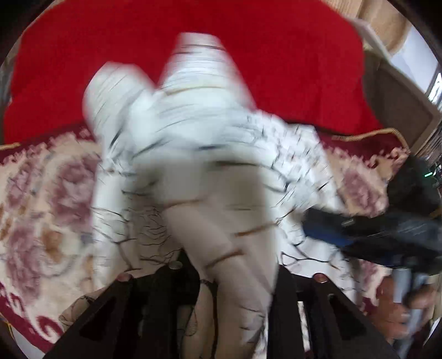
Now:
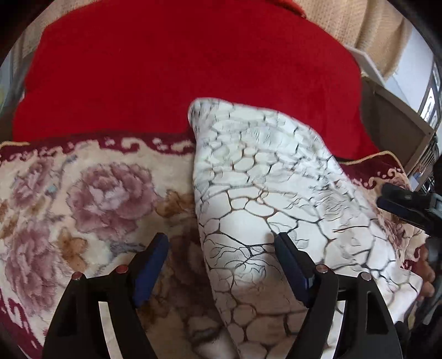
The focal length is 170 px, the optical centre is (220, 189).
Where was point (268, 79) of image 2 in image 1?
[251, 47]
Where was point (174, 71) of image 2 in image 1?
[146, 49]
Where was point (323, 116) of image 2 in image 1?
[318, 87]
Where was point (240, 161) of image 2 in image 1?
moved
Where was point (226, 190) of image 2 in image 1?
moved
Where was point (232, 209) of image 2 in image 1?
moved
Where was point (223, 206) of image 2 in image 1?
moved
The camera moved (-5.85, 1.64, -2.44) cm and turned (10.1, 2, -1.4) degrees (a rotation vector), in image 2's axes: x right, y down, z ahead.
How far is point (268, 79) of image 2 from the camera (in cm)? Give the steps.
In image 1: (251, 47)
Lens distortion: too large to triangulate
Estimated depth ≈ 37.8 cm
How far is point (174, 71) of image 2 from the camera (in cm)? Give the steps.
In image 1: (146, 49)
Lens distortion: too large to triangulate
Estimated depth ≈ 33.4 cm
